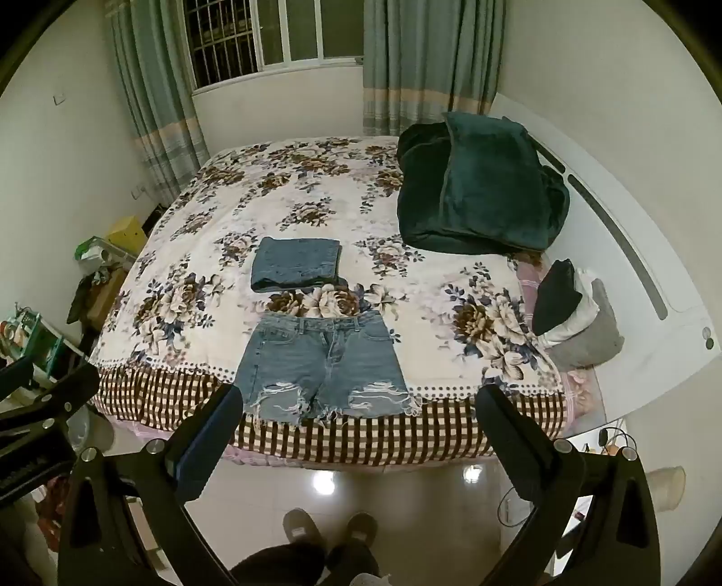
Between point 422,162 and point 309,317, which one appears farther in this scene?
point 422,162

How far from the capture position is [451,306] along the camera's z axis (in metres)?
0.878

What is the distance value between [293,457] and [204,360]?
401 mm

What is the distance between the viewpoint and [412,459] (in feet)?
2.102

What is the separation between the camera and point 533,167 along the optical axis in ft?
2.830

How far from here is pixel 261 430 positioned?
25.34 inches

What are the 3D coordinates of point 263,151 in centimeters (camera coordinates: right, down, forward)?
(-64.5, -103.1, 158.0)

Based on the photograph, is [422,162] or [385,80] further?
[385,80]

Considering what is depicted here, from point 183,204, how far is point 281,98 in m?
1.062

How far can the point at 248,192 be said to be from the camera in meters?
1.277

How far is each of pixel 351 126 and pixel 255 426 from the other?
1.991 meters

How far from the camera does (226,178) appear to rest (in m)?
1.405

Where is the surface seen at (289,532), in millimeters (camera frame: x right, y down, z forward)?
(-277, 910, 797)

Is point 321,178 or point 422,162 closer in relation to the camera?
point 422,162

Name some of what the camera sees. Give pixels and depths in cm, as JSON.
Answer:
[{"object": "folded denim garment", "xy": [296, 265], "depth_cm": 93.8}]

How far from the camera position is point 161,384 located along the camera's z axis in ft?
2.278

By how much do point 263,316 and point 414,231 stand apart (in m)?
0.613

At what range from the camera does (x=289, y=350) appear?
78.1cm
